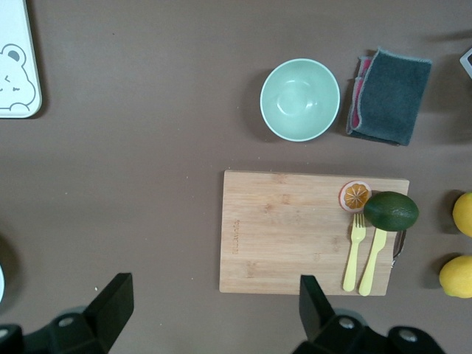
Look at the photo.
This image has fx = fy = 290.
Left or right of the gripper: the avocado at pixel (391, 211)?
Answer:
right
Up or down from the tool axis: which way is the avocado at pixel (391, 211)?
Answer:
down
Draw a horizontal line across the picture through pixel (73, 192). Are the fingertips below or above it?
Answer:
below
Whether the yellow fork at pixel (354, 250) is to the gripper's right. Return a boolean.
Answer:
true
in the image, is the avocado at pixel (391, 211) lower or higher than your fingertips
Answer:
higher
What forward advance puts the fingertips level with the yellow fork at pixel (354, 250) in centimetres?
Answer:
approx. 34.9 cm
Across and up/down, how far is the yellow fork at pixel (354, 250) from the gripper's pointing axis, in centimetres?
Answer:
right: 23.0 cm, down: 11.5 cm
